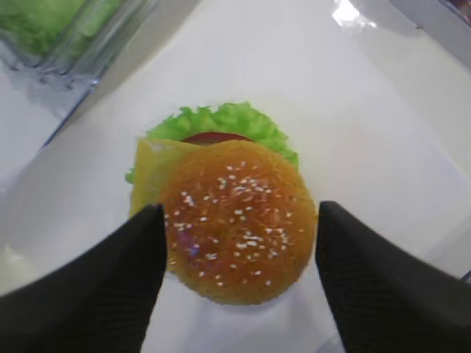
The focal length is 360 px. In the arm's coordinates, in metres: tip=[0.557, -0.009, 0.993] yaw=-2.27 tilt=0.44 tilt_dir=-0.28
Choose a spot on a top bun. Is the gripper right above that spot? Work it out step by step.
Top bun: pixel (241, 216)
Spot straight below the gripper: (258, 218)
Gap right in the image ≈ -0.009 m
Gap up in the image ≈ 0.001 m
Image right, in the arm's axes = (cos(yaw), sin(yaw)) = (cos(-2.27), sin(-2.27)) = (-0.644, -0.765)
Image up, in the arm's axes = (-sin(yaw), cos(yaw)) = (0.765, -0.644)
Move = gap right · image right + gap up · image up = -0.009 · (-0.644, -0.765) + 0.001 · (0.765, -0.644) = (0.007, 0.006) m
Target = tip + move = (0.557, -0.009) + (0.007, 0.006) = (0.564, -0.003) m
Length of the move = √(0.007² + 0.006²) = 0.009 m
Lined up (within 0.02 m)? 0.009 < 0.02, so yes
